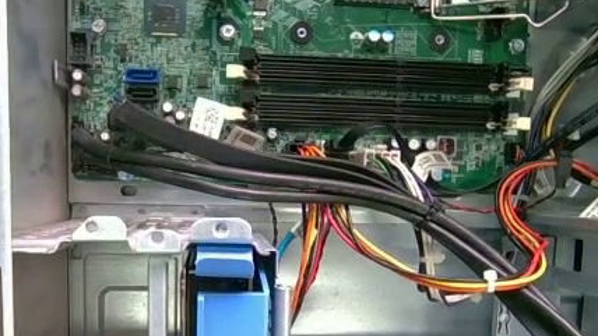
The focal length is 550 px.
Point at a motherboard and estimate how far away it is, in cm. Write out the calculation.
Pixel: (274, 16)
Edge pixels: (69, 40), (526, 48)
Span in pixels = √((526 − 69)² + (48 − 40)²) = 457 px
Real span ≈ 24.3 cm
Distance from the camera = focal length × real span ÷ span in pixels = 550 × 24.3 ÷ 457 = 29.2 cm
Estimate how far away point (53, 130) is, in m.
0.267
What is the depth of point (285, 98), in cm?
28.8
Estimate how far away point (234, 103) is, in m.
0.290
